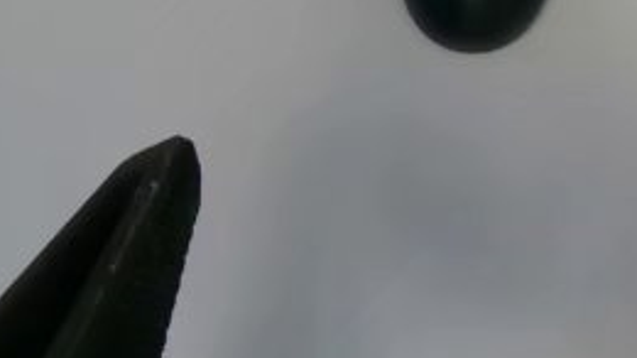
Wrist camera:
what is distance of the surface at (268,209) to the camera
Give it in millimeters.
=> 318 millimeters
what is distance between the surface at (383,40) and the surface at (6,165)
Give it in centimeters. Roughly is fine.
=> 15 centimeters
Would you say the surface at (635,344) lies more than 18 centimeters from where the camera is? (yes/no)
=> yes
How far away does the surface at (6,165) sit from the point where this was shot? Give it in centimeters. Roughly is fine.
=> 32 centimeters
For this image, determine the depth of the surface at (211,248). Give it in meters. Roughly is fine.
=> 0.32 meters
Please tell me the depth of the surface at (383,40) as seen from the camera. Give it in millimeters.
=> 299 millimeters
